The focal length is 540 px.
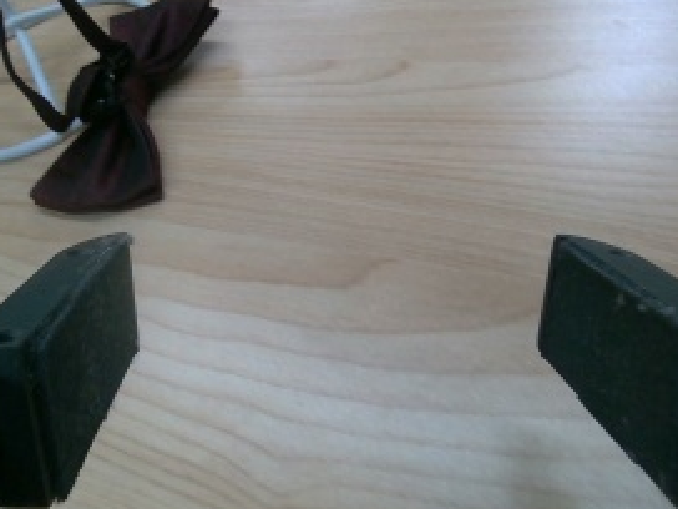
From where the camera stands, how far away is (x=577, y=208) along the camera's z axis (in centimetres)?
17.1

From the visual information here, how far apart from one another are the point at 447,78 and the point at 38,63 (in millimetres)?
197

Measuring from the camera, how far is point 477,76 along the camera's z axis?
21.2 centimetres

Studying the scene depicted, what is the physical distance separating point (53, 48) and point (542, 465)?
0.314 meters

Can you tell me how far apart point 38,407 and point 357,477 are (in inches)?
3.68

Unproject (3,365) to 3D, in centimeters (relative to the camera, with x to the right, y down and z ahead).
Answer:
(-3.9, 1.3, 6.1)

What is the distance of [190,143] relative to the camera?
224mm

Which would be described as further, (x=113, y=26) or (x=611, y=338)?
(x=113, y=26)

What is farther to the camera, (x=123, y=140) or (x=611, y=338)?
(x=123, y=140)

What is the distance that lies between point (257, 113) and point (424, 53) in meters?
0.074

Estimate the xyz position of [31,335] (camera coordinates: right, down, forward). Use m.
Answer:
(-0.038, 0.010, 0.064)

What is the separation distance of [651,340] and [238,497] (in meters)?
0.108

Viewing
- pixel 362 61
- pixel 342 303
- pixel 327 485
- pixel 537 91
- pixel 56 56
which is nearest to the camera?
pixel 327 485

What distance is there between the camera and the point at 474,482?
0.134 m

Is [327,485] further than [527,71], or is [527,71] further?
[527,71]

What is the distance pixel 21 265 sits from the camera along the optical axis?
8.02 inches

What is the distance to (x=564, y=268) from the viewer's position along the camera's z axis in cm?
9.5

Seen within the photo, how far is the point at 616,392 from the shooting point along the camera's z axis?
84mm

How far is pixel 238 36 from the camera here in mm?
262

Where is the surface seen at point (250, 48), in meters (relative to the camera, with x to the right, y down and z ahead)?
(-0.043, -0.099, 0.254)

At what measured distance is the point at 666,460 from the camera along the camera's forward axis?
7.5cm

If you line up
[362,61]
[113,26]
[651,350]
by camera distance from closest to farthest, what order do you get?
[651,350] < [362,61] < [113,26]

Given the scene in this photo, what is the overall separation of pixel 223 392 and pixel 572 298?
103 mm
